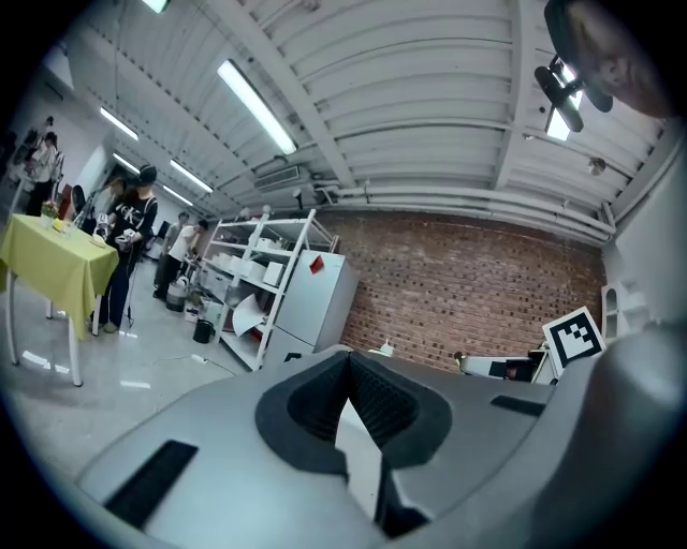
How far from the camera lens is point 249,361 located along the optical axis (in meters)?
1.462

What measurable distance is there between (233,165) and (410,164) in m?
3.125

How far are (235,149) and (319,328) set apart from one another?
10.447ft

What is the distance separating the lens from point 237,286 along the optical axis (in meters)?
1.941

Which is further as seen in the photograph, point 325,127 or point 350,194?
point 350,194

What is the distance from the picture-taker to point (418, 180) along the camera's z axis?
75.84 inches

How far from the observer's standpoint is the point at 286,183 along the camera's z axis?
237.5 cm

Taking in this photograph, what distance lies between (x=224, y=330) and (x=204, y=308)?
1.394ft

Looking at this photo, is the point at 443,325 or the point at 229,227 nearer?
the point at 443,325

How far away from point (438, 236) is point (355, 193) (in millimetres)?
1179

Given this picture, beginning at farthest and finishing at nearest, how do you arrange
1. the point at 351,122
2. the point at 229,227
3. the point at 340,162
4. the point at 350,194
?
the point at 229,227
the point at 350,194
the point at 340,162
the point at 351,122

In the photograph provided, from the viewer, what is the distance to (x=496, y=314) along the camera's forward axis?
4.247 ft

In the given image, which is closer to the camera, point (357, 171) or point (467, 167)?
point (467, 167)

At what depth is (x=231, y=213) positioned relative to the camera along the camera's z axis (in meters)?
4.650

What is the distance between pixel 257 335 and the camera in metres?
2.077

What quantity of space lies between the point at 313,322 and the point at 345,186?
6.251 feet

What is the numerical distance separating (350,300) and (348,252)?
720 mm

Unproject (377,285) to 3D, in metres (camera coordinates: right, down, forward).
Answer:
(0.364, 0.150, 1.901)

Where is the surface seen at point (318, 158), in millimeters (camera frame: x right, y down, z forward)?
(-409, -1665, 2042)

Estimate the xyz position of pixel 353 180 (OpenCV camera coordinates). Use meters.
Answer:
(0.108, -1.412, 2.276)

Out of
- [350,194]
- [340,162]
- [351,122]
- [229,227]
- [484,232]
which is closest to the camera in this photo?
[351,122]

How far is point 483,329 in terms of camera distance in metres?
1.306

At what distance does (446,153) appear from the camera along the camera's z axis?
1.406 meters
